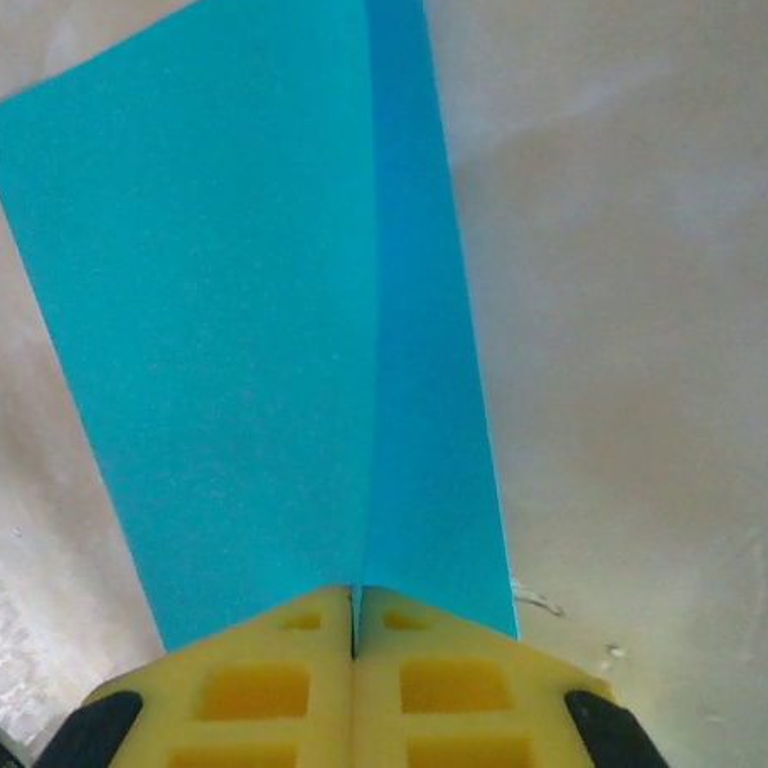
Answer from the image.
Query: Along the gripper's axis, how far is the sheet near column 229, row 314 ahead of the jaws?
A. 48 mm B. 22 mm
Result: B. 22 mm
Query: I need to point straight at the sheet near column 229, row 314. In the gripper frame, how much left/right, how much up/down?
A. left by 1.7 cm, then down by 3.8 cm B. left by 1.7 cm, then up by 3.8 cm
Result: B. left by 1.7 cm, then up by 3.8 cm
